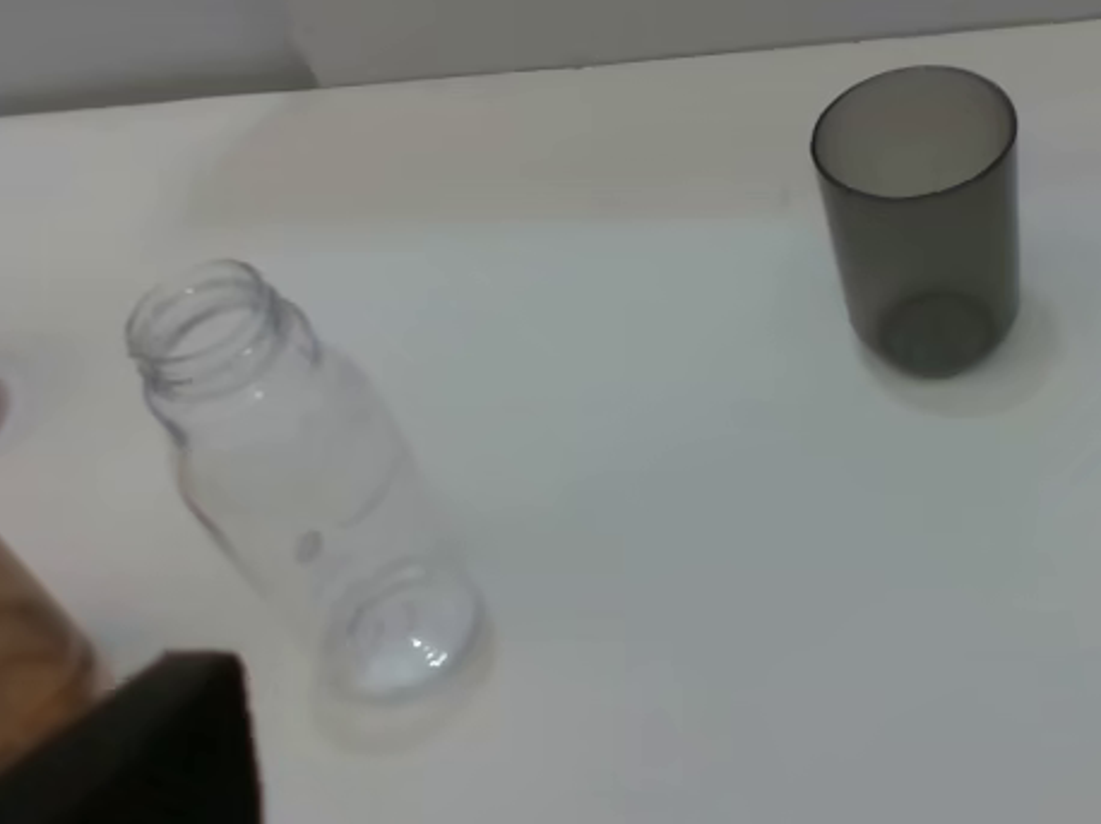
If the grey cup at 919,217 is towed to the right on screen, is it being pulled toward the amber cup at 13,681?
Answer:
no
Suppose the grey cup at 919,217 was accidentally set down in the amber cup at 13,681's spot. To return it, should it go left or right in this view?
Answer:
right
